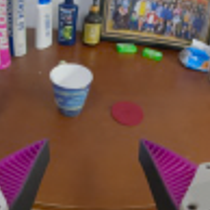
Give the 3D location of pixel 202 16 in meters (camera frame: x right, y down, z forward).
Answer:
(0.355, -0.298, 0.555)

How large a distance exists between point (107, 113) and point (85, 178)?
0.454ft

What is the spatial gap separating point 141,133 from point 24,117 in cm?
21.0

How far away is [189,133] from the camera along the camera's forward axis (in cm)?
34.1

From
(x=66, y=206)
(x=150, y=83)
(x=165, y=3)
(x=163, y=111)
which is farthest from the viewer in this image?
(x=165, y=3)

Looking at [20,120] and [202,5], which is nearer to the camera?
[20,120]

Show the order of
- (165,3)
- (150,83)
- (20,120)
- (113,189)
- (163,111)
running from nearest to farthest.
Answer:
1. (113,189)
2. (20,120)
3. (163,111)
4. (150,83)
5. (165,3)

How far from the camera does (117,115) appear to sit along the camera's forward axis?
355 mm

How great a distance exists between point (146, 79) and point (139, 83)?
3.1 cm

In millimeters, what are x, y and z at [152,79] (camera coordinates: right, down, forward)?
(120, -62, 462)

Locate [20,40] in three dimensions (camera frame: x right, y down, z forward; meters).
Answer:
(-0.219, -0.161, 0.434)

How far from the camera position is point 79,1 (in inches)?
23.43

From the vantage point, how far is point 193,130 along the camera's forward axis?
0.35m

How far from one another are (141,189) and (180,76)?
0.34 m

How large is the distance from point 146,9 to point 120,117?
0.37 metres

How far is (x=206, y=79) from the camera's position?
50.3 cm

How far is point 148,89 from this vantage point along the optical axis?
0.43 m

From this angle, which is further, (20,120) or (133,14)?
(133,14)

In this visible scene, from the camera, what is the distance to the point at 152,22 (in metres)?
0.55

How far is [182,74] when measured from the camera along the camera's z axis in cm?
50.2

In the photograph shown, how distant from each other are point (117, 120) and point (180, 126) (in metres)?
0.13

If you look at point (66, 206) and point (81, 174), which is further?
point (81, 174)

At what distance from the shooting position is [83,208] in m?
0.23
